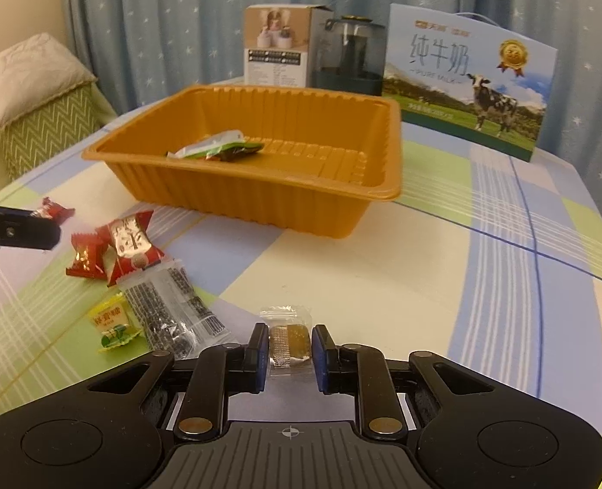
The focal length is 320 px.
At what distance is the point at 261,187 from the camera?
22.5 cm

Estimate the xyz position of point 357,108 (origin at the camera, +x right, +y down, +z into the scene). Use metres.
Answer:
(0.065, -0.155, 0.345)

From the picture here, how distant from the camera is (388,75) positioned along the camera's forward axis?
1.530 feet

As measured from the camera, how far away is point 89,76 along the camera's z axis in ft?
2.92

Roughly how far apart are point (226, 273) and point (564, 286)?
290mm

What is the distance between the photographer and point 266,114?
0.38 m

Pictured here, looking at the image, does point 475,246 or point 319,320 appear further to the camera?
point 475,246

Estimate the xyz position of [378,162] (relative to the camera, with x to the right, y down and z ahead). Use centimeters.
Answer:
(6.6, -6.9, 26.4)

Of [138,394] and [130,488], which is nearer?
[130,488]

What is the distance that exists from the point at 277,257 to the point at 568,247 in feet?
1.00

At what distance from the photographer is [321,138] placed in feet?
1.22

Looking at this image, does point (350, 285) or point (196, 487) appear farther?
point (350, 285)

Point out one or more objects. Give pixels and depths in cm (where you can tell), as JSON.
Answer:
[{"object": "small clear-wrapped brown sweet", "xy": [289, 338]}, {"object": "checked tablecloth", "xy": [443, 258], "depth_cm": 24.4}]

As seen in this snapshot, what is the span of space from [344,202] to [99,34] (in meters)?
1.38

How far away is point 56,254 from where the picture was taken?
9.01 inches

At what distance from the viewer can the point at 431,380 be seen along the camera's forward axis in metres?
0.07

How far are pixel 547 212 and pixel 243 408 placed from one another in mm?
386

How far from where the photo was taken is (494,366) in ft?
0.55
